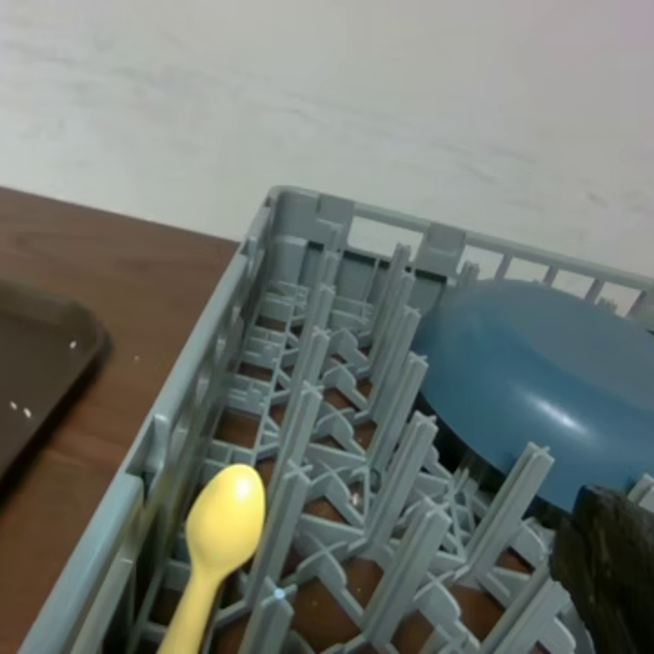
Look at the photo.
To grasp the yellow spoon, the jaws have to slide left.
The z-distance from the camera to the yellow spoon is 26cm.
